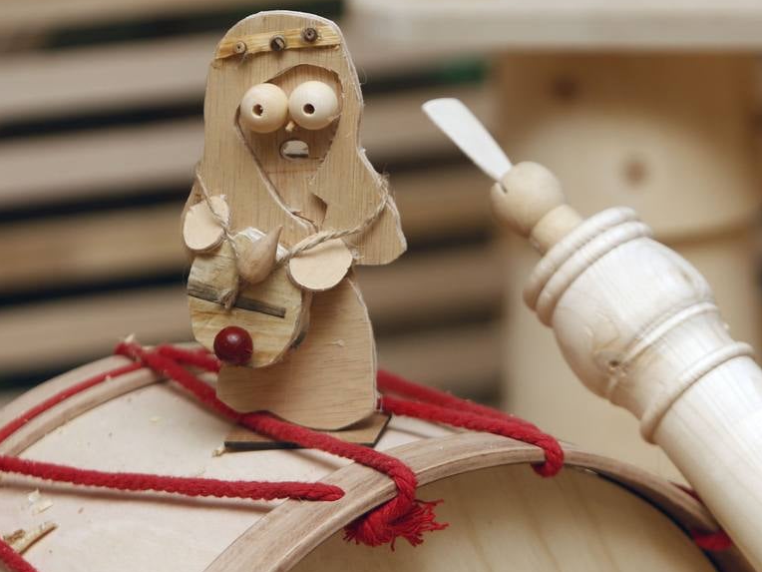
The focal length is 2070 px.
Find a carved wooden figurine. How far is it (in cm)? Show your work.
Position in the image: (285, 226)
Opposite edges: (277, 11), (301, 423)
Size in the image = √((301 − 277)² + (423 − 11)²) = 413 px
Real size ≈ 13.4 cm
Distance from the camera = focal length × real size / size in the image = 2070 × 13.4 / 413 = 67.2 cm
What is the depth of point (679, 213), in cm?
94.8
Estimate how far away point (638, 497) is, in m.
0.691
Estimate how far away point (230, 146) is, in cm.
67.1
